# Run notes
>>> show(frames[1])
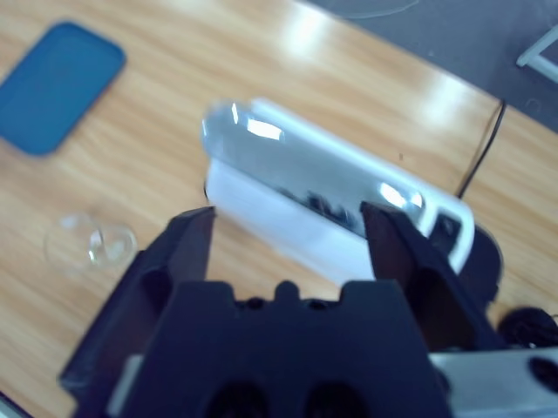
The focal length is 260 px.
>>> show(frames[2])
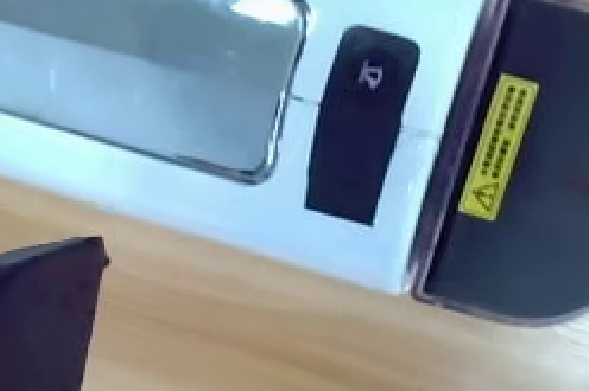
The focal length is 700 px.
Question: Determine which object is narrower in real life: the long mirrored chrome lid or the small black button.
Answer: The small black button.

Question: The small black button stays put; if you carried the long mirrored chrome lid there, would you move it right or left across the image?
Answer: Right.

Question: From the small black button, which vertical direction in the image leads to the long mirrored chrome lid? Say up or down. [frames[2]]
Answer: Up.

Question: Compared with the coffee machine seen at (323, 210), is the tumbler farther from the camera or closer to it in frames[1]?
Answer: Farther.

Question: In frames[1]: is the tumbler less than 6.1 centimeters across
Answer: No.

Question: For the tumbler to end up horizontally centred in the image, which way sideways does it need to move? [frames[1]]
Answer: Right.

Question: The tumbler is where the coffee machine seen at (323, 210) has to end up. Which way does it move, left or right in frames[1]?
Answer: Left.

